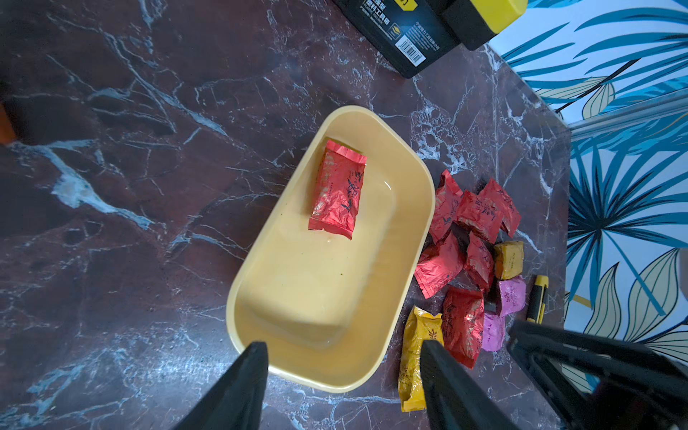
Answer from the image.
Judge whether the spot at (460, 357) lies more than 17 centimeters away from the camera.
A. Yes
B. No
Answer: A. Yes
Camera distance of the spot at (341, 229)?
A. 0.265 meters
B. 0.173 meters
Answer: A. 0.265 meters
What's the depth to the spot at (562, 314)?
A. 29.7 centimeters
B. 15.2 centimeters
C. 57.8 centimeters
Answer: C. 57.8 centimeters
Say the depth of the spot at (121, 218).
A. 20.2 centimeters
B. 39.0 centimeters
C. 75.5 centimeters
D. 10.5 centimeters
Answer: A. 20.2 centimeters
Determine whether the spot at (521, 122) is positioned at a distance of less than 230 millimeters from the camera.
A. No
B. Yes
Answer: A. No
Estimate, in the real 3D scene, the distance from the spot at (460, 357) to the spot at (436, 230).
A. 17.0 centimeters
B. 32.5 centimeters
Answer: A. 17.0 centimeters
